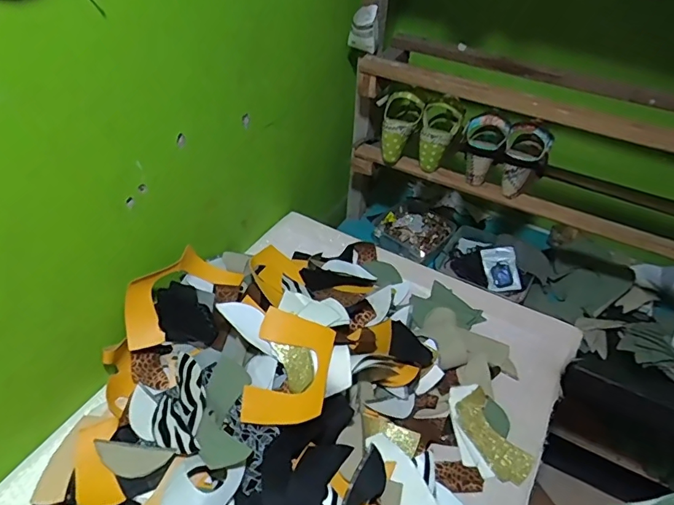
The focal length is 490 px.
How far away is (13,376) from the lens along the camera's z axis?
22.81 inches

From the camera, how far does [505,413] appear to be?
0.745 m

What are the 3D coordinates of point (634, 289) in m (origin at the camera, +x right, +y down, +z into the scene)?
(0.636, 0.078, 1.048)

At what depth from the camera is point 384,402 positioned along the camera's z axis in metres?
0.734

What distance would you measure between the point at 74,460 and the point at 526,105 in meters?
0.864

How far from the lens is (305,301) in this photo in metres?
0.758

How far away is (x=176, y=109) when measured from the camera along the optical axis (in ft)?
2.142

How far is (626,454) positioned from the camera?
1.214m

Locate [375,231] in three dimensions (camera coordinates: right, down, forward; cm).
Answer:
(9.3, -5.0, 117.7)

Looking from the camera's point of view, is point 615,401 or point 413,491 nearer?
point 413,491

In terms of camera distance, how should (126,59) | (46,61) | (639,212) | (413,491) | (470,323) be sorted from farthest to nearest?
1. (639,212)
2. (470,323)
3. (413,491)
4. (126,59)
5. (46,61)

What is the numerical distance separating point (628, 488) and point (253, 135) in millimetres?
1294

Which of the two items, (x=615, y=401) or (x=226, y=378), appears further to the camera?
(x=615, y=401)

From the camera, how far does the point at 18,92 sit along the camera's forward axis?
464 millimetres

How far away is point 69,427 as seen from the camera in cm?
68.1

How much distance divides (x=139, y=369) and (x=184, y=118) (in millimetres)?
371

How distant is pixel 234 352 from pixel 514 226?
2.942 feet

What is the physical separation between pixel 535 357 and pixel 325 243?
0.432 meters

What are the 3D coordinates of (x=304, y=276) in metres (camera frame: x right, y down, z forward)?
(-0.055, 0.041, 0.826)

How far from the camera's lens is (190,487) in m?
0.592

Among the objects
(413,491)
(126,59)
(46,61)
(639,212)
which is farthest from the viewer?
(639,212)

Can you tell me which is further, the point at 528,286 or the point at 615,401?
the point at 528,286

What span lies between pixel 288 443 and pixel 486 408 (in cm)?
30.4
